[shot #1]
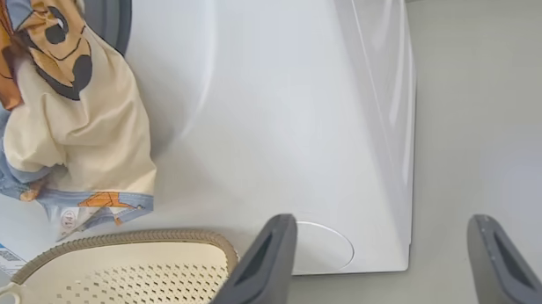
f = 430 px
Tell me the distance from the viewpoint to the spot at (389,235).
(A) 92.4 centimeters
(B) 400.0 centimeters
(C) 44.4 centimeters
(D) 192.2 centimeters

C

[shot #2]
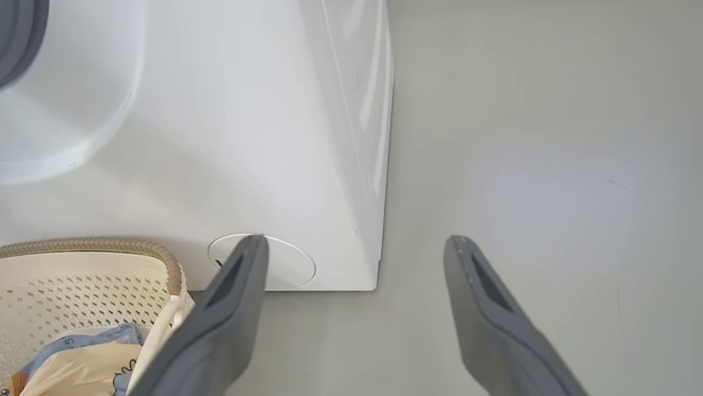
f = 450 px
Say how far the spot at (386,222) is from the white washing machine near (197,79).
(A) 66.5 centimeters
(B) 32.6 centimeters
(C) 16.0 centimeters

B

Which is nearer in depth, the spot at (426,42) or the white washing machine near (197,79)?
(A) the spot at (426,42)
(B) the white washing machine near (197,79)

B

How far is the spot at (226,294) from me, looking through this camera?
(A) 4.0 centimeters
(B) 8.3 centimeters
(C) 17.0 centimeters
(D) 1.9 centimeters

B

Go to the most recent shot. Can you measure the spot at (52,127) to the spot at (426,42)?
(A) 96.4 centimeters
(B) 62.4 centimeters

B

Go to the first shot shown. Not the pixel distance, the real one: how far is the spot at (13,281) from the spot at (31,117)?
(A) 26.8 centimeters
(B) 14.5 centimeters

A

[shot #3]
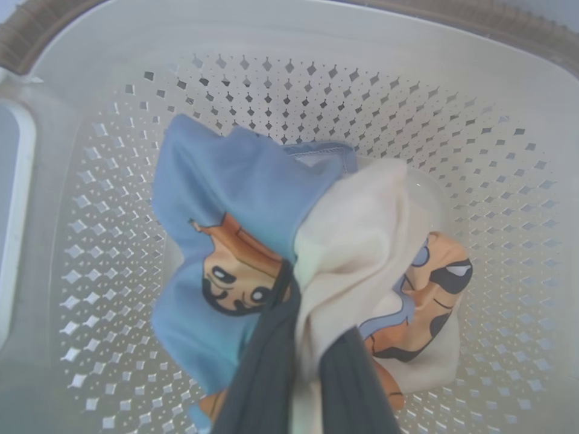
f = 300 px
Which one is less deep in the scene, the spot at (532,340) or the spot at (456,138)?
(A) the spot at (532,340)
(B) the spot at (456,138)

A

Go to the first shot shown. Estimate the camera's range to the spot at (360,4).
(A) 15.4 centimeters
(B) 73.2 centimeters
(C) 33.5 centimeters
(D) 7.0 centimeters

C

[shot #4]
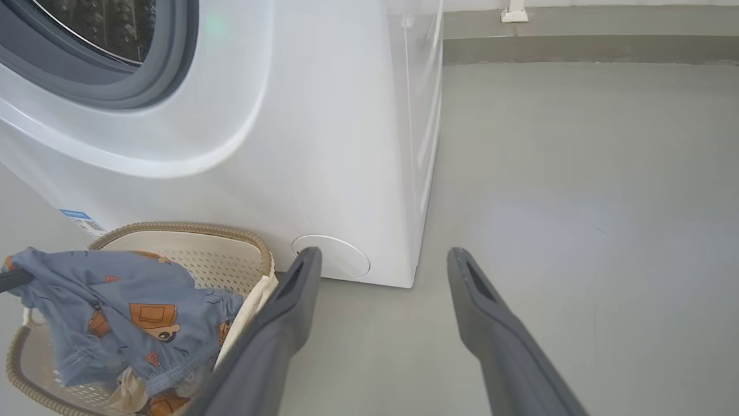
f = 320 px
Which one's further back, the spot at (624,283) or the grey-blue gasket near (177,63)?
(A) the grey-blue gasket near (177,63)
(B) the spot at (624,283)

B

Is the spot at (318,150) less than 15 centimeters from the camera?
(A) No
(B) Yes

A

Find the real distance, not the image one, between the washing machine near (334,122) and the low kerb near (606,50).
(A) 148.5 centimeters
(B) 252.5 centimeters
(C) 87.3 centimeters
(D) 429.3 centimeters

C

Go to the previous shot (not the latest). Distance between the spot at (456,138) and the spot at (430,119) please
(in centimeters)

2.3 centimeters

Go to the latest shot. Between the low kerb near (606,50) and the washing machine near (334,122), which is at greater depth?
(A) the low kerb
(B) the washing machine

A

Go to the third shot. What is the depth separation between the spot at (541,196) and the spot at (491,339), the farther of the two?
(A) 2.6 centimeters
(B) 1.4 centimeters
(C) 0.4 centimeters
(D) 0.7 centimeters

A

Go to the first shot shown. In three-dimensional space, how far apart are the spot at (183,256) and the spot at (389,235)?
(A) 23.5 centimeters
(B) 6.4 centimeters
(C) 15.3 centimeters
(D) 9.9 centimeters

A

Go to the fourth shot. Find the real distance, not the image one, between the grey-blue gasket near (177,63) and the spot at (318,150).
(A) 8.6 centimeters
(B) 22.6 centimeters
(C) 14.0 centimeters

C

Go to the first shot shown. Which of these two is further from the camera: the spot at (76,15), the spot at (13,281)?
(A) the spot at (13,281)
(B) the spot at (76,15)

A

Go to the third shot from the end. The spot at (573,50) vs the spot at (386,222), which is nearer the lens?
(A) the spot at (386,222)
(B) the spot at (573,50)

A

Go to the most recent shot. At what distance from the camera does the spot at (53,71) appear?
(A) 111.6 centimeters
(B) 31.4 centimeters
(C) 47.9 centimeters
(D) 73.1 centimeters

B

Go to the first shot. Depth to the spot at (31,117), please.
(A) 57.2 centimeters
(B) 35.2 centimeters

B

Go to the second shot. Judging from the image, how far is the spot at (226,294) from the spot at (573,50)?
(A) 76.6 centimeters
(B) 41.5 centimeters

A

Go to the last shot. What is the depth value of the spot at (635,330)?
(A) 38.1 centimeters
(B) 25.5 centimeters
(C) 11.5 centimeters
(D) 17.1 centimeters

A

